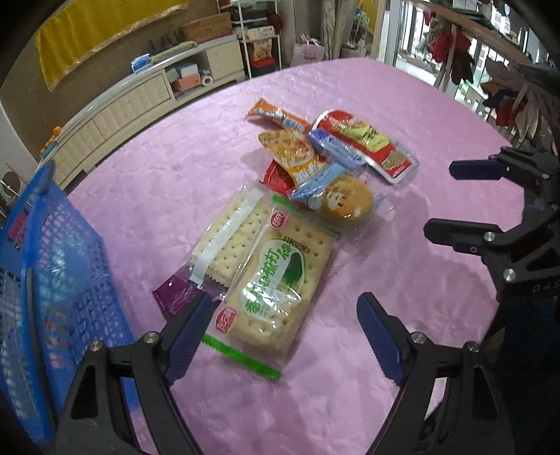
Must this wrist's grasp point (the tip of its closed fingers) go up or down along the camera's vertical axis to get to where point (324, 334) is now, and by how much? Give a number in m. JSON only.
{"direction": "down", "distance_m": 0.045}

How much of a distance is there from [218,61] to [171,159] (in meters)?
1.421

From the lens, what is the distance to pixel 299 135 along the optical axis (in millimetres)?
225

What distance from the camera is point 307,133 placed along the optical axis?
231 millimetres

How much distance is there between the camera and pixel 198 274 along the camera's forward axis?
177 millimetres

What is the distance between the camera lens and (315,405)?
0.132 meters

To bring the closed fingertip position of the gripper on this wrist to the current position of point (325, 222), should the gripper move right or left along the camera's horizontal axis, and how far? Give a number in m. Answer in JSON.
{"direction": "right", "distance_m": 0.039}

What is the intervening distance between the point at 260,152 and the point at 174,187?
4.83 inches

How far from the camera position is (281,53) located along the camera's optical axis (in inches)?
49.79

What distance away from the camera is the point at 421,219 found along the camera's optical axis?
0.661 ft

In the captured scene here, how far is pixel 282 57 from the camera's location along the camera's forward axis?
130.1 centimetres

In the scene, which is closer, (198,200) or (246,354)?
(246,354)

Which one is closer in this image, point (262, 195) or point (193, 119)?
point (262, 195)

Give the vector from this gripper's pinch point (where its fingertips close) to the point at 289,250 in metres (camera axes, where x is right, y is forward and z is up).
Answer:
(0.006, 0.044, 0.024)

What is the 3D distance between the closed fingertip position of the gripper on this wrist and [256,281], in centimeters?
3.7

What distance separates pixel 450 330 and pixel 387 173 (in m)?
0.180

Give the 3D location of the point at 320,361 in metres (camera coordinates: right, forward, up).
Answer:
(0.030, 0.150, -0.100)

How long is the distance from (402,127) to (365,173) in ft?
0.476

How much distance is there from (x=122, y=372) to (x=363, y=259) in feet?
0.638

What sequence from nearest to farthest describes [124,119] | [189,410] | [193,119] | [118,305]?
1. [189,410]
2. [118,305]
3. [193,119]
4. [124,119]

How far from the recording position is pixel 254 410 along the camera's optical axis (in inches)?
5.17

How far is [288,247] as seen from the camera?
0.175m

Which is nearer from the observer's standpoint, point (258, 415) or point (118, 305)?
point (258, 415)

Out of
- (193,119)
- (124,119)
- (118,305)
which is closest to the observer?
(118,305)

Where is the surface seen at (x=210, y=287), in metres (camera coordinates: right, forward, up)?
(-0.062, 0.174, -0.043)

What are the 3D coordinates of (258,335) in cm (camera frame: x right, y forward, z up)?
(-1.8, 14.6, -7.2)

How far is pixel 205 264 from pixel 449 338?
241mm
